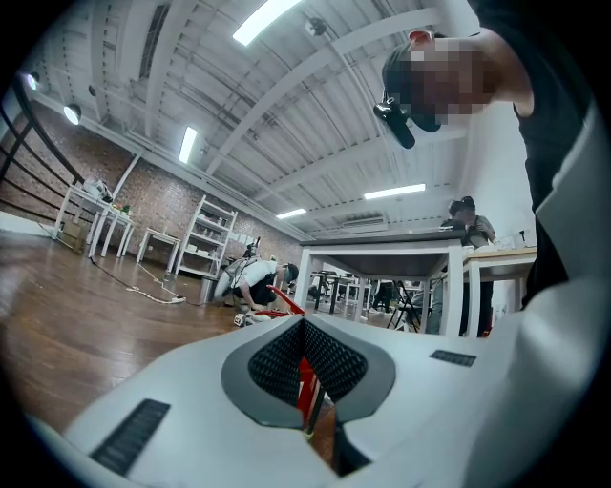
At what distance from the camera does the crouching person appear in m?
approx. 1.45 metres
